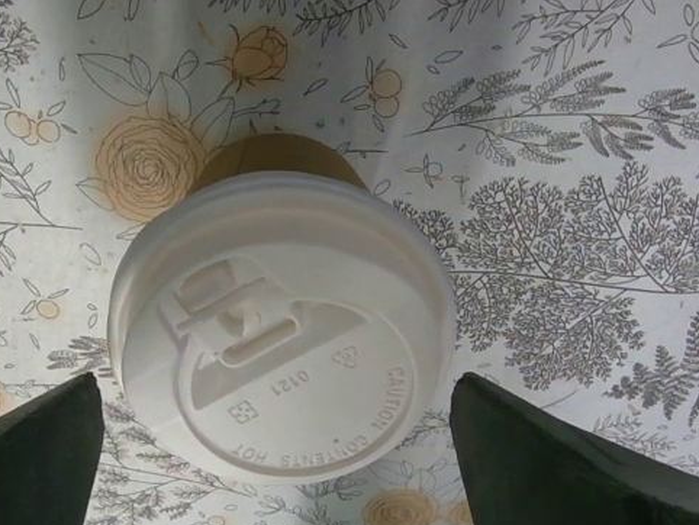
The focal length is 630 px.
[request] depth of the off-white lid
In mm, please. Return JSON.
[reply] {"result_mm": 144}
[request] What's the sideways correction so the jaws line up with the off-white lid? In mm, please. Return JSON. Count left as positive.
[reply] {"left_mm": -2}
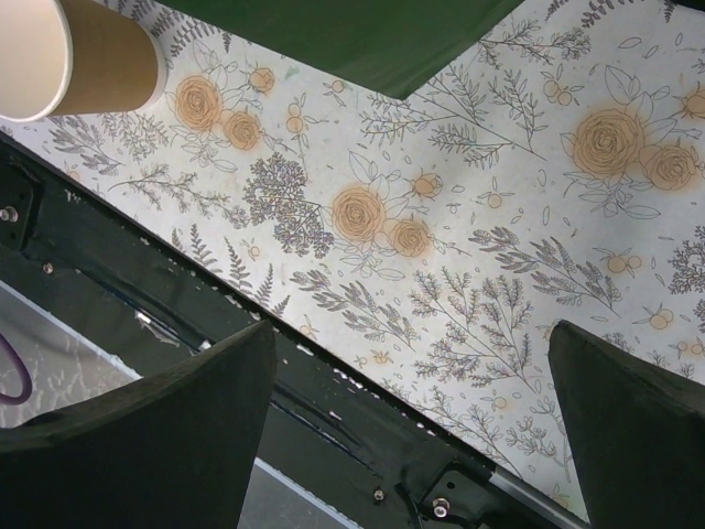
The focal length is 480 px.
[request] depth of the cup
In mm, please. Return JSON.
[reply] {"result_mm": 269}
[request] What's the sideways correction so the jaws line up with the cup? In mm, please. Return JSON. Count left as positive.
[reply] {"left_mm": 205}
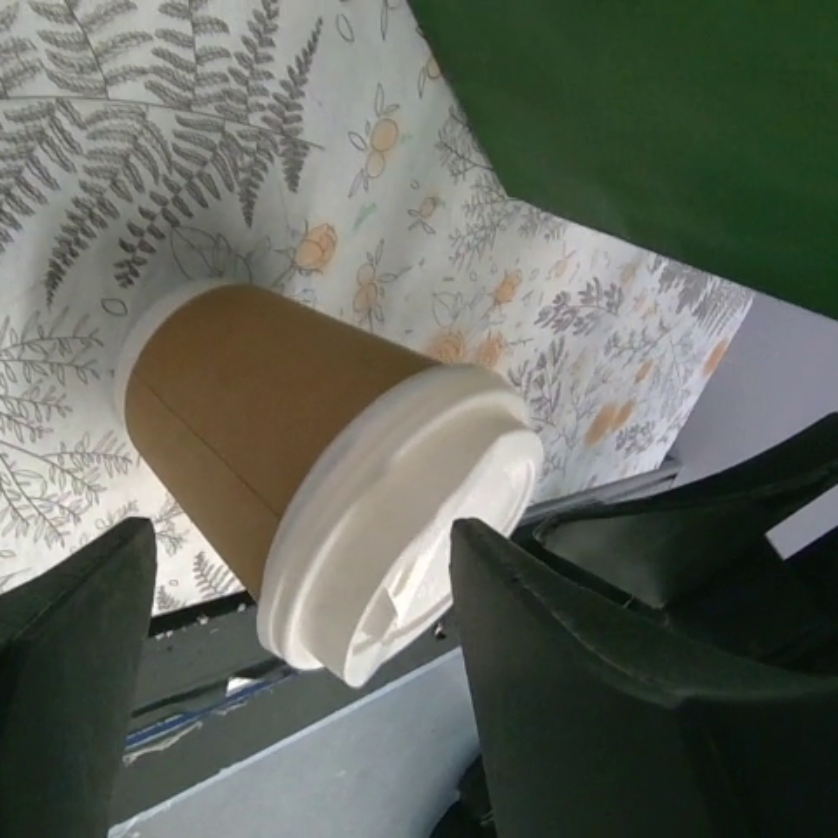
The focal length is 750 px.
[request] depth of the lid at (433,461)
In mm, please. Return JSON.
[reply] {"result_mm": 165}
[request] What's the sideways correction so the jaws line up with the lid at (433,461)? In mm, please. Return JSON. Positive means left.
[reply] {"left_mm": -28}
